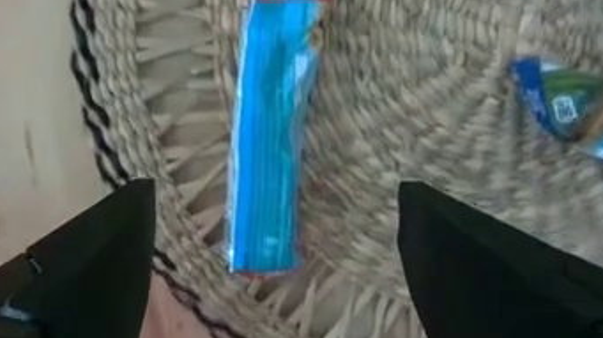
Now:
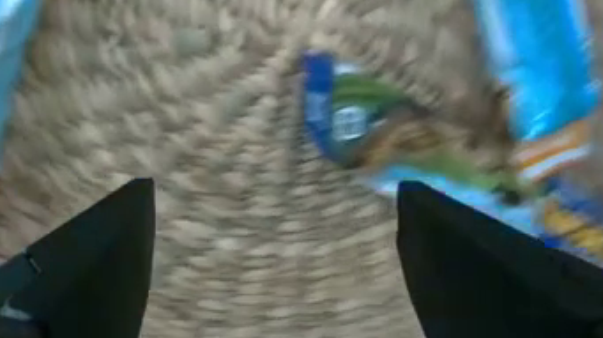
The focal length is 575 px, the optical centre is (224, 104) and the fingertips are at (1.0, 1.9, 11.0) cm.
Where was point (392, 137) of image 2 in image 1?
out of view
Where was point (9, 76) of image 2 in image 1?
[302, 116]
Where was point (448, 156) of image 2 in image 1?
out of view
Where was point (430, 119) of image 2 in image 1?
out of view
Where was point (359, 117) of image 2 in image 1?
[572, 101]
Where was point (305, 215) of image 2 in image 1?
[534, 183]
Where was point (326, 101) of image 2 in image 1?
[540, 93]
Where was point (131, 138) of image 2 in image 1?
[391, 146]
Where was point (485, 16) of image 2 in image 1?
out of view
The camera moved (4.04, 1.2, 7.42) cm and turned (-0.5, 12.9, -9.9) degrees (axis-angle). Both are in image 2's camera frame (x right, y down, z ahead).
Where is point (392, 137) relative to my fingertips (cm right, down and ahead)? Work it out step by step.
Match in image 1: out of view, so can't triangulate
Depth ≈ 16.6 cm
Right of the camera = (x − centre x) × depth / focal length = (392 − 224) × 16.6 / 575 = 4.9 cm
Down from the camera = (y − centre y) × depth / focal length = (137 − 104) × 16.6 / 575 = 1.0 cm
Offset = (right, down, depth) − fingertips = (4.9, 1.0, 16.6) − (1.0, 1.9, 11.0) = (3.9, -0.9, 5.6) cm
Between the fingers? no
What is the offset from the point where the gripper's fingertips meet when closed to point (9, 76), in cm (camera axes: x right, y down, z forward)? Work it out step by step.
Match in image 1: (302, 116)
Lens distortion: small
Without the rotation = (302, 116) rotated by (0.5, -12.9, 9.9) degrees = (170, 113)
Shift in x = 170 − 9 = 161 px
Pixels from centre = 170 − 224 = -54 px
Depth = (focal length × move right − pixels from centre × move ahead) / shift = (575 × 4.04 − (-54) × 7.42) / 161 = (2323 − (-400.68)) / 161 = 2723.68 / 161 = 16.9 cm
Right of the camera = (x − centre x) × depth / focal length = (9 − 224) × 16.9 / 575 = -6.3 cm
Down from the camera = (y − centre y) × depth / focal length = (76 − 104) × 16.9 / 575 = -0.8 cm
Offset = (right, down, depth) − fingertips = (-6.3, -0.8, 16.9) − (1.0, 1.9, 11.0) = (-7.3, -2.7, 5.9) cm
Between the fingers? no
